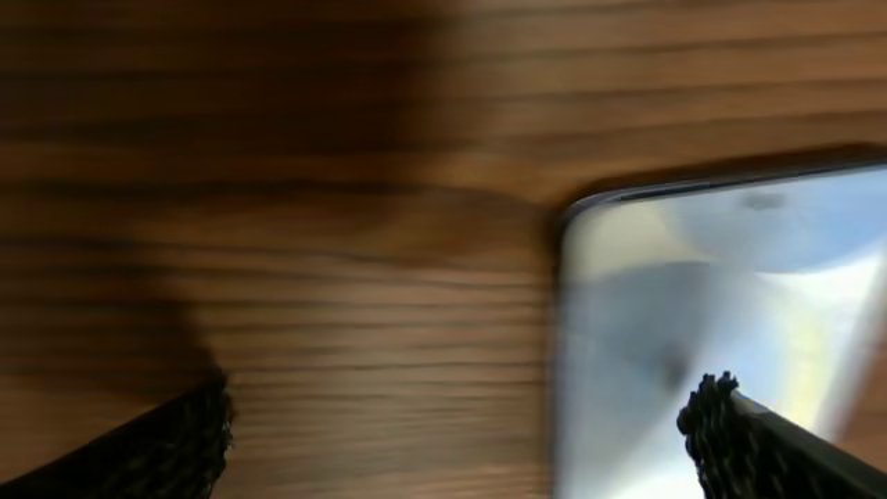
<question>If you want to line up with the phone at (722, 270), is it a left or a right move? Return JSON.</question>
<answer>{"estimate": "right"}</answer>
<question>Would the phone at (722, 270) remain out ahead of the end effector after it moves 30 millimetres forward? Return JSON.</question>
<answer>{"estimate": false}</answer>
